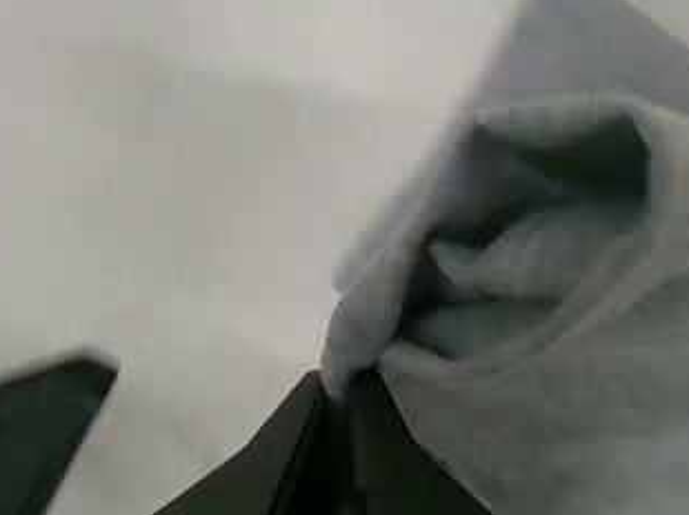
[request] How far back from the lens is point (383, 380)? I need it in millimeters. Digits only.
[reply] 140
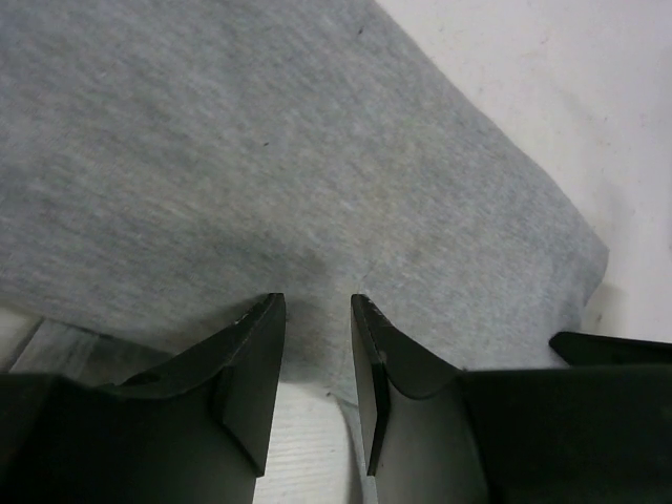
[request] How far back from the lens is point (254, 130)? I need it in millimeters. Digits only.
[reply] 141
